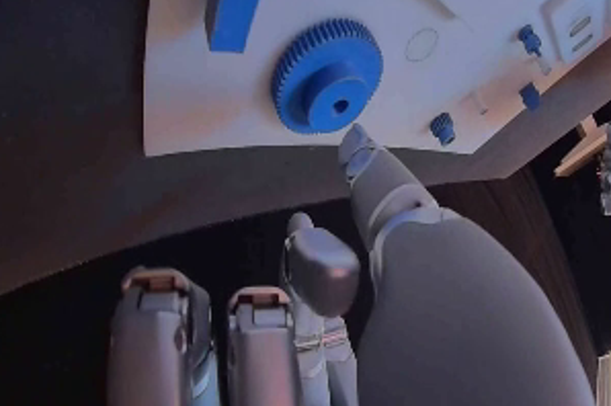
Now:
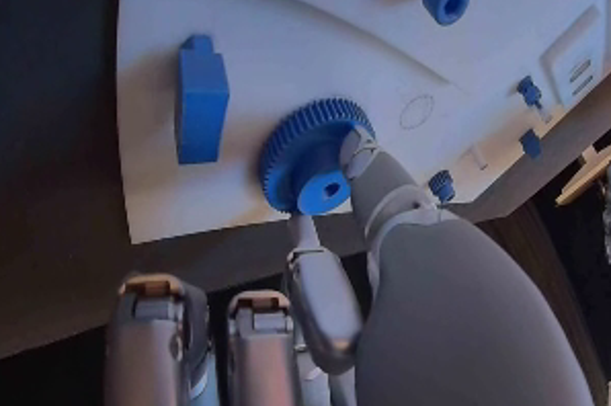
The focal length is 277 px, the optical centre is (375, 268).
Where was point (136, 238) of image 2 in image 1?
[149, 151]
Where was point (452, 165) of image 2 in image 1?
[453, 106]
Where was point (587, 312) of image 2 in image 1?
[581, 286]
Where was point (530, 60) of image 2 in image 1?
[530, 8]
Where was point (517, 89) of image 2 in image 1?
[518, 36]
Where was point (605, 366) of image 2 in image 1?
[596, 338]
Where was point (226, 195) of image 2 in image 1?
[240, 109]
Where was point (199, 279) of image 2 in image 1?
[205, 206]
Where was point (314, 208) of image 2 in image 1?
[323, 124]
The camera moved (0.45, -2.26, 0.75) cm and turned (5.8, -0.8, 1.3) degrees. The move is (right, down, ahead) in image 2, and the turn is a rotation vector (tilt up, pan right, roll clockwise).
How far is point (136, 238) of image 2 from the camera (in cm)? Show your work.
In image 1: (149, 151)
Lens distortion: too large to triangulate
Depth ≈ 11.1 cm
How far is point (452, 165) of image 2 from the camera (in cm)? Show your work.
In image 1: (453, 106)
Lens distortion: too large to triangulate
Depth ≈ 23.8 cm
